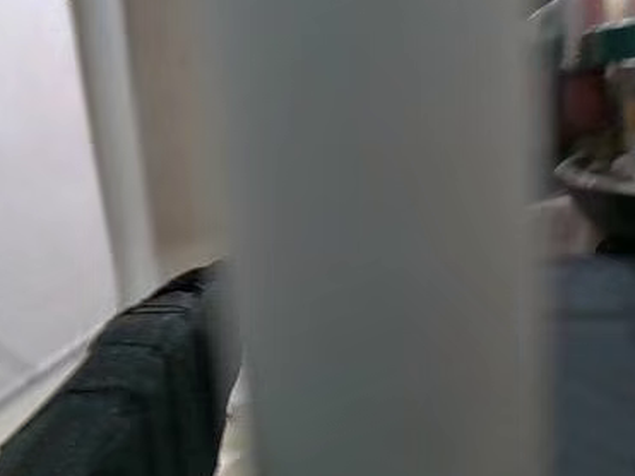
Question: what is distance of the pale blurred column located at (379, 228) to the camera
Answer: Roughly 2.7 in

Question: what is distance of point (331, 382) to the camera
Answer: Roughly 2.9 in

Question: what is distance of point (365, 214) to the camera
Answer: Roughly 2.7 in

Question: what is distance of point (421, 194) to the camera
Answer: Roughly 2.7 in

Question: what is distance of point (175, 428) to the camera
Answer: Roughly 3.1 in

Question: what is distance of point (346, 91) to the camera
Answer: Roughly 2.6 in

